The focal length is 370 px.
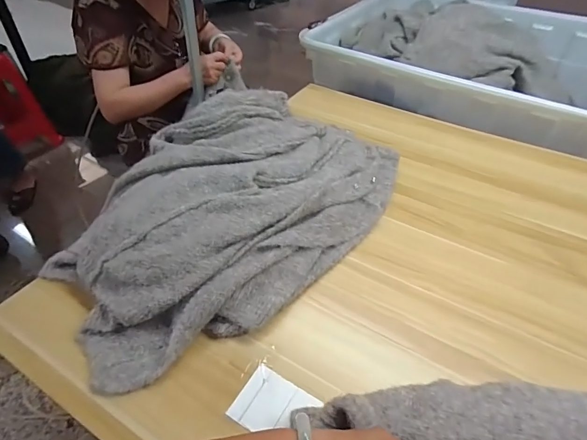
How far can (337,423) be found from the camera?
0.39 metres

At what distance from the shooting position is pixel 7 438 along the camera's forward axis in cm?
104.3

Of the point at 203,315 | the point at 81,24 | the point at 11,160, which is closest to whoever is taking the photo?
the point at 203,315

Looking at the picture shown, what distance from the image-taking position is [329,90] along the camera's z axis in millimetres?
1064

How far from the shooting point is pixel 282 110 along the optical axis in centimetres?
79.4

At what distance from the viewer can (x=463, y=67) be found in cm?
108.1

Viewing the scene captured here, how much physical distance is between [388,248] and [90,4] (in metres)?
0.83

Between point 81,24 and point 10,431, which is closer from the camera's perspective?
point 81,24

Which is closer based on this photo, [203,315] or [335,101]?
[203,315]

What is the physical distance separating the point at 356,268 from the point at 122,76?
2.393 feet

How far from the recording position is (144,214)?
1.875 feet

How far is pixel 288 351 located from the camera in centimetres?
52.7

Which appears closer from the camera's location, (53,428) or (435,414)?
(435,414)

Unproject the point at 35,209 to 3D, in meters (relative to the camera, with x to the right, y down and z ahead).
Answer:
(-1.233, -0.048, 1.784)

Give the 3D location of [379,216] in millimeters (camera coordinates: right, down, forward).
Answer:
(164, -8, 710)

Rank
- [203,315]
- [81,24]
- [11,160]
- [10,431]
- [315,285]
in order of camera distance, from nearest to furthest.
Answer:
[203,315] → [315,285] → [81,24] → [10,431] → [11,160]

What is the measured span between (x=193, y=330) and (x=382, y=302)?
0.951 ft

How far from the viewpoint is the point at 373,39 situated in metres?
1.26

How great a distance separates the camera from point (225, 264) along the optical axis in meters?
0.54

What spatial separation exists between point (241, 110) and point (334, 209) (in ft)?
0.88

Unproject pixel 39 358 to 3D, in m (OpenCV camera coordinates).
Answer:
(-0.330, 0.181, 0.487)

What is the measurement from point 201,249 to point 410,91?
0.84 m

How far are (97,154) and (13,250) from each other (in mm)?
729
